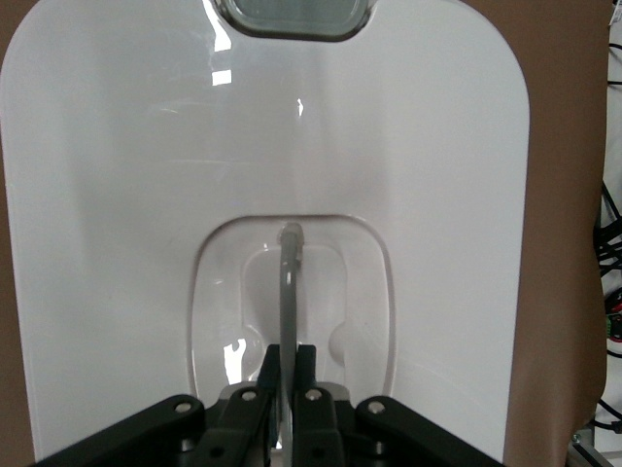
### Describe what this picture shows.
A black gripper is positioned at a thin grey handle over a recess in a glossy white panel with rounded corners, which is surrounded by brown material.

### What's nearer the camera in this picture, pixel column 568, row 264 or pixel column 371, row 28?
The nearer one is pixel column 371, row 28.

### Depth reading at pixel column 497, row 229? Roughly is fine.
About 18 cm from the camera.

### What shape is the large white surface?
A rectangle with rounded corners

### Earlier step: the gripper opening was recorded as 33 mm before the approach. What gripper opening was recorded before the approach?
33 mm

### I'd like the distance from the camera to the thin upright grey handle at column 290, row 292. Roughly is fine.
About 15 cm.

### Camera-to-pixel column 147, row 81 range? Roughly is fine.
It's 15 cm away.

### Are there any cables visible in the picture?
Yes, there are dark cables along the right edge.

